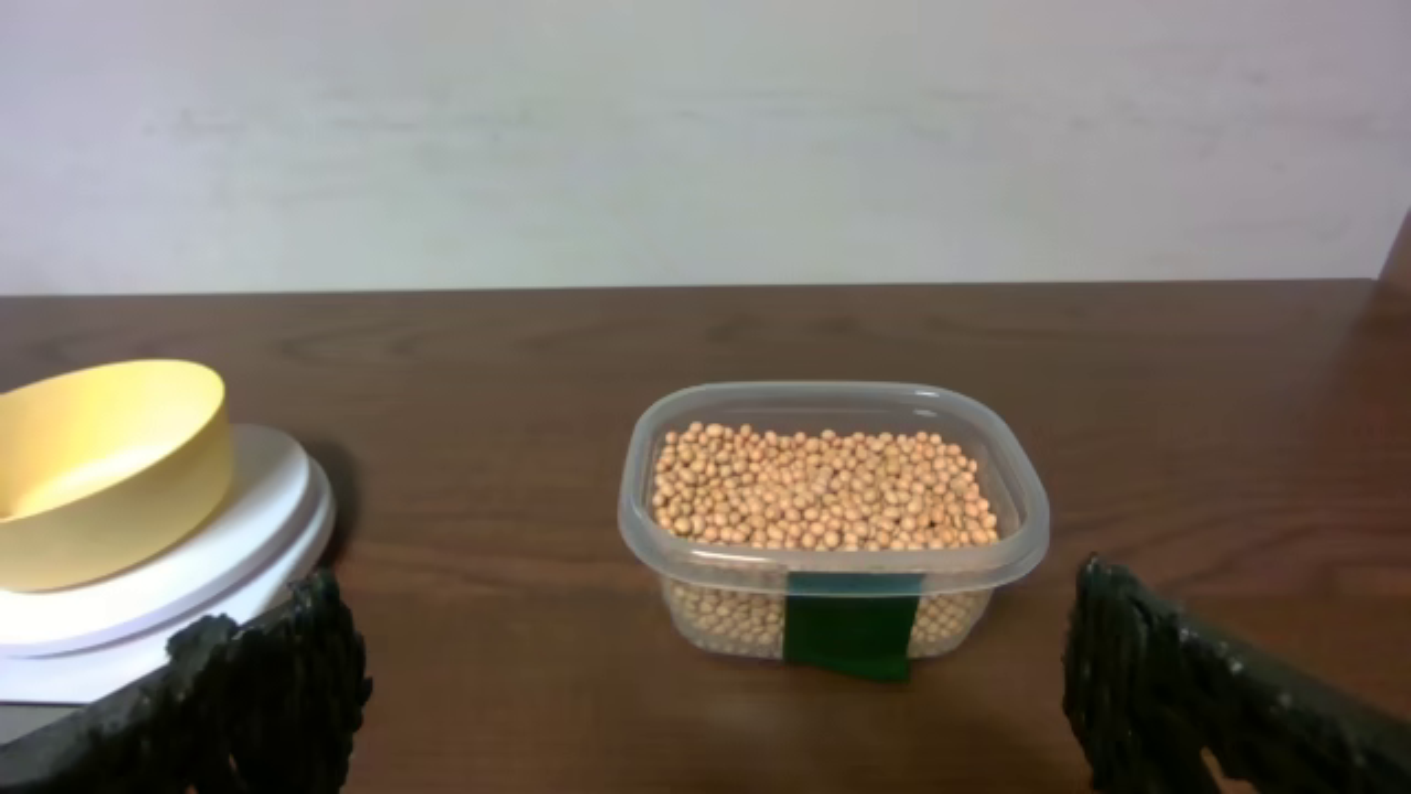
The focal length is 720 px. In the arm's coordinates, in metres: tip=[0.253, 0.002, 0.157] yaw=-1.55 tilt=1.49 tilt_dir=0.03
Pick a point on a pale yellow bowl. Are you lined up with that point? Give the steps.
Pale yellow bowl: pixel (115, 431)
Where the gripper would land if lowered straight down: below the picture
Gap right in the picture ≈ -0.281 m
Gap up in the picture ≈ 0.215 m
Picture right, in the arm's axes = (cos(yaw), sin(yaw)) = (cos(-1.55), sin(-1.55)) = (0.021, -1.000)
Picture up, in the arm's axes = (-sin(yaw), cos(yaw)) = (1.000, 0.021)
Move = gap right × picture right + gap up × picture up = -0.281 × (0.021, -1.000) + 0.215 × (1.000, 0.021) = (0.209, 0.286) m
Goal = tip + move = (0.253, 0.002) + (0.209, 0.286) = (0.462, 0.288) m
Distance to move = √(0.209² + 0.286²) = 0.354 m
Lined up (within 0.02 m)? 0.354 ≥ 0.02, so no
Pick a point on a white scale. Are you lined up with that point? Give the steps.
White scale: pixel (84, 631)
Where the gripper would land if lowered straight down: below the picture
Gap right in the picture ≈ -0.235 m
Gap up in the picture ≈ 0.120 m
Picture right, in the arm's axes = (cos(yaw), sin(yaw)) = (cos(-1.55), sin(-1.55)) = (0.021, -1.000)
Picture up, in the arm's axes = (-sin(yaw), cos(yaw)) = (1.000, 0.021)
Move = gap right × picture right + gap up × picture up = -0.235 × (0.021, -1.000) + 0.120 × (1.000, 0.021) = (0.115, 0.238) m
Goal = tip + move = (0.253, 0.002) + (0.115, 0.238) = (0.368, 0.240) m
Distance to move = √(0.115² + 0.238²) = 0.264 m
Lined up (within 0.02 m)? 0.264 ≥ 0.02, so no
